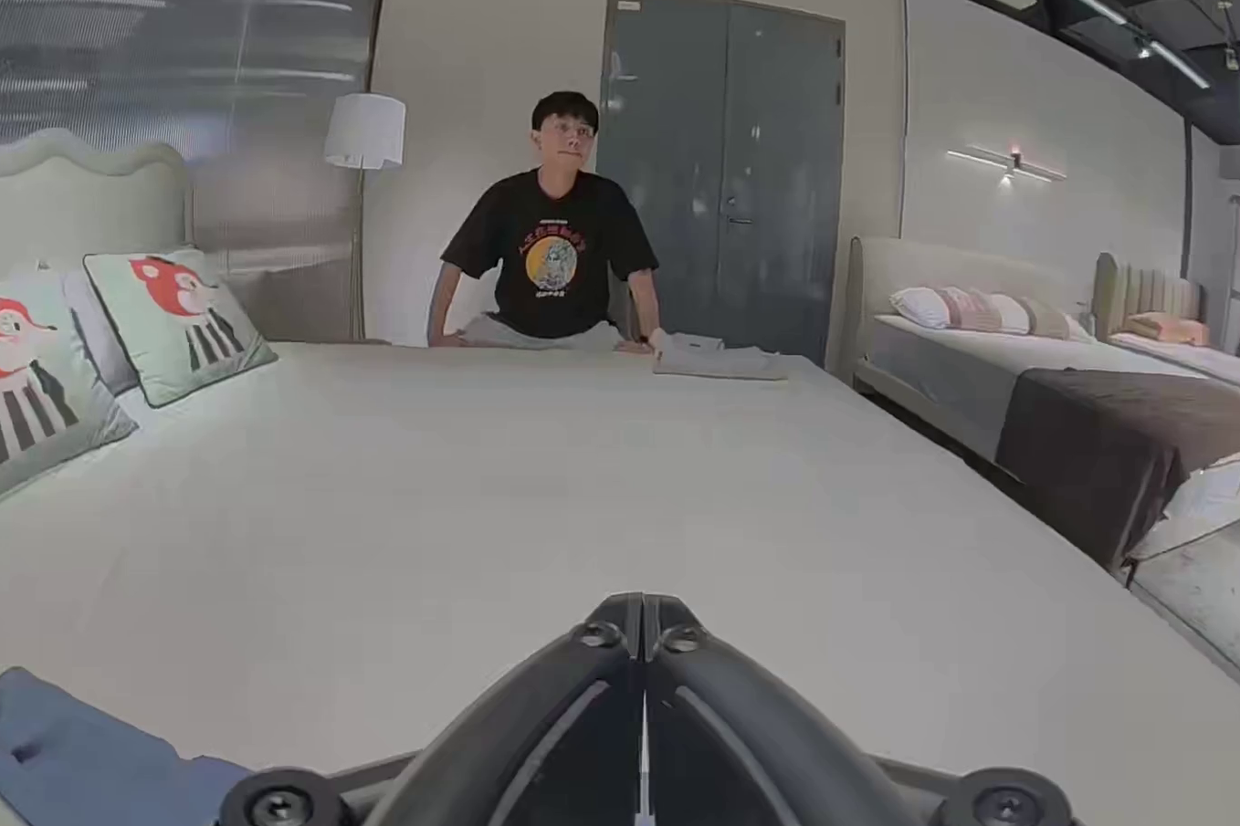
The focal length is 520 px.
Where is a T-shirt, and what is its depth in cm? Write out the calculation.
Position in the image: (556, 252)
Endpoints: (498, 302), (616, 184)
Apparent size = √((616 - 498)² + (302 - 184)²) = 167 px
Actual size ≈ 52.0 cm
Distance from the camera = focal length · actual size / apparent size = 520 · 52.0 / 167 = 161.9 cm
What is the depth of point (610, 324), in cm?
161.6
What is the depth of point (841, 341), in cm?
307.9
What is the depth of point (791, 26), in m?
2.60
